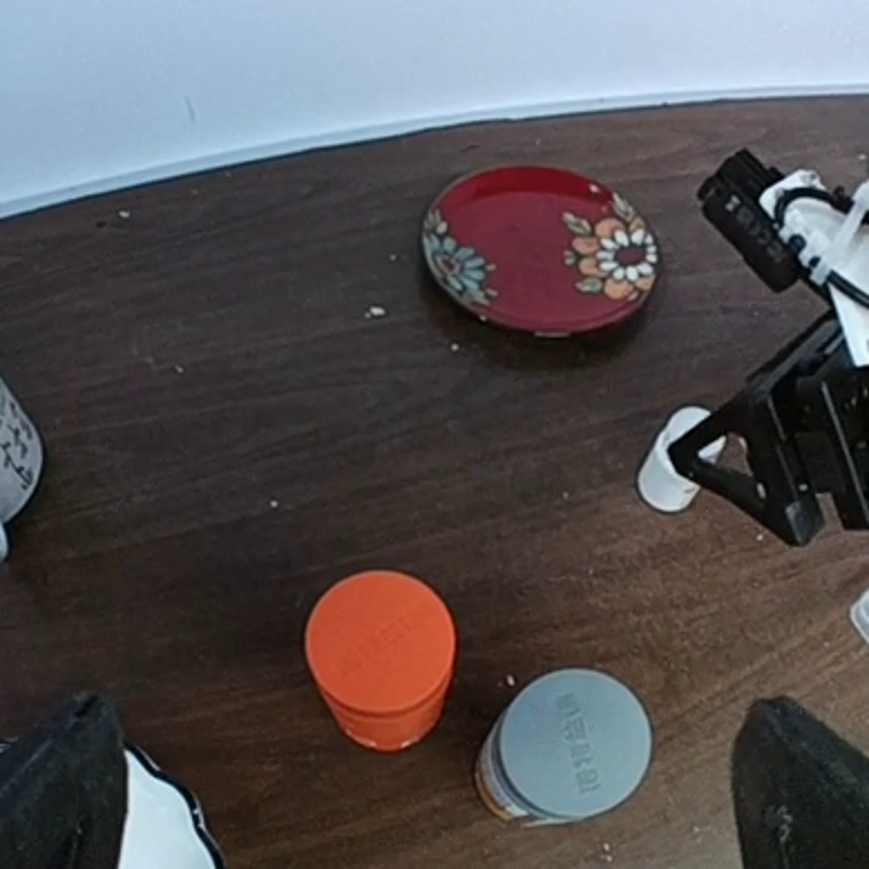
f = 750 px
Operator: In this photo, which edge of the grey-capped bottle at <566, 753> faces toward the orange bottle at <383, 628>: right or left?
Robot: left
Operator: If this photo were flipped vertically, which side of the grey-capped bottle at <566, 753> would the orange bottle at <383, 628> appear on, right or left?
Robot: left
